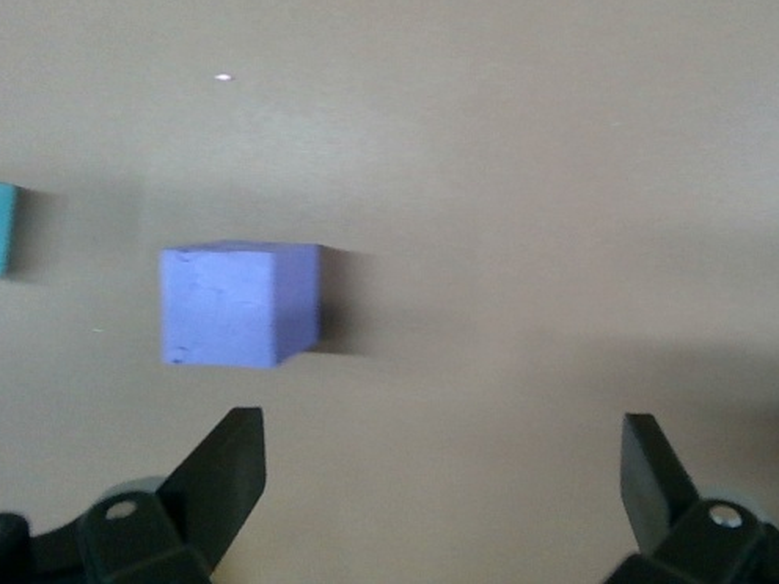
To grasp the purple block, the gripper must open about 81 mm.
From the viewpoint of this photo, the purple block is 309 mm away.
